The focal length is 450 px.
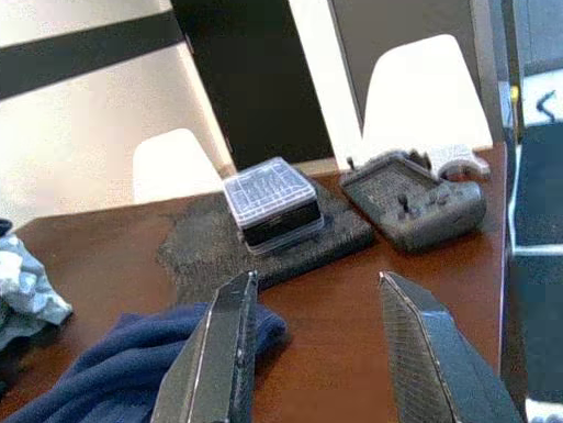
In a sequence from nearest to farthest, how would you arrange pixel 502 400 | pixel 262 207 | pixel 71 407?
1. pixel 502 400
2. pixel 71 407
3. pixel 262 207

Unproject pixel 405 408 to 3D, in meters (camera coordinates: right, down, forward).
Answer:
(0.024, 0.038, 0.086)

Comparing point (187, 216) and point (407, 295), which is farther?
point (187, 216)

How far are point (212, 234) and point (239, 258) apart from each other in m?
0.096

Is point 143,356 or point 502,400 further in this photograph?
point 143,356

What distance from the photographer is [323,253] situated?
1.428ft

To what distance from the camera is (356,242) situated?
0.437 meters

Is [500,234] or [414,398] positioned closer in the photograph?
[414,398]

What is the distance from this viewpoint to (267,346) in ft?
1.095

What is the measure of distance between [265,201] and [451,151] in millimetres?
228

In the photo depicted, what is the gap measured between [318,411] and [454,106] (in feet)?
3.428

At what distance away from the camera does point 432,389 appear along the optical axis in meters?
0.071

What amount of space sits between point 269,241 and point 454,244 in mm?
181

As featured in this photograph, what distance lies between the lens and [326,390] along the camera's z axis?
0.275 metres

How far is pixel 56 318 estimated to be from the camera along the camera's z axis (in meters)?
0.516

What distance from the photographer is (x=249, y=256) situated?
1.554ft

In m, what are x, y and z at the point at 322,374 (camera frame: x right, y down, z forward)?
(0.026, 0.106, 0.289)

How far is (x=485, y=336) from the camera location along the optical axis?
28.7 cm

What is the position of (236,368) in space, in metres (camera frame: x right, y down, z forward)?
(-0.007, 0.025, 0.072)

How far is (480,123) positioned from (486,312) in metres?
0.923

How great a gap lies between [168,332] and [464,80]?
1.044m

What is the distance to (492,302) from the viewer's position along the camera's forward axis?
1.023 ft

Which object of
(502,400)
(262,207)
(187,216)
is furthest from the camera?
(187,216)
